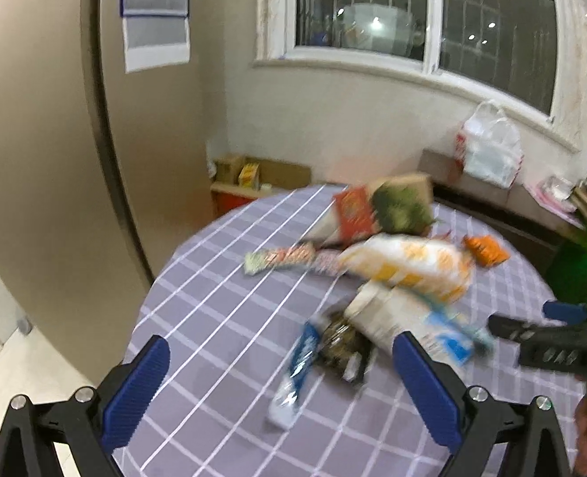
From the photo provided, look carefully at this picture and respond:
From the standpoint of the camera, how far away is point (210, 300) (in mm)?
257

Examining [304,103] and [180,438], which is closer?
[180,438]

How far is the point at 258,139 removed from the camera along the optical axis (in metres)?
1.36

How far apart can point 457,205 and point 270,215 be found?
0.64m

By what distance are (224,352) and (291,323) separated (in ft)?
0.22

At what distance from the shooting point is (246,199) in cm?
124.4

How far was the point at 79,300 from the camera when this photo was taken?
602 mm

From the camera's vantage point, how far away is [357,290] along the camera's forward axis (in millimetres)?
280

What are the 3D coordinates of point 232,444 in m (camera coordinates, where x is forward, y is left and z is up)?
(0.148, 0.042, -0.144)

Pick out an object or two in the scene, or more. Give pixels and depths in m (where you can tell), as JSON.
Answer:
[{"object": "blue sachet", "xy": [300, 362], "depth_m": 0.199}, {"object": "tall beige fridge", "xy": [34, 163]}]

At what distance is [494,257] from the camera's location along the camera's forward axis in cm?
32.2

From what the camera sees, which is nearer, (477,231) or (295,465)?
(295,465)

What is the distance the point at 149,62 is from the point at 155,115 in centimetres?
18.5

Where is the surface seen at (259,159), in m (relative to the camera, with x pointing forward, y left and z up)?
(1.408, 0.179, 0.423)

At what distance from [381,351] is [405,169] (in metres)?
1.10

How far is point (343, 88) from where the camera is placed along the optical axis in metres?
1.05

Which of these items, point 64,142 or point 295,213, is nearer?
point 295,213

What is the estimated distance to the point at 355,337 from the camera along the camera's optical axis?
215mm
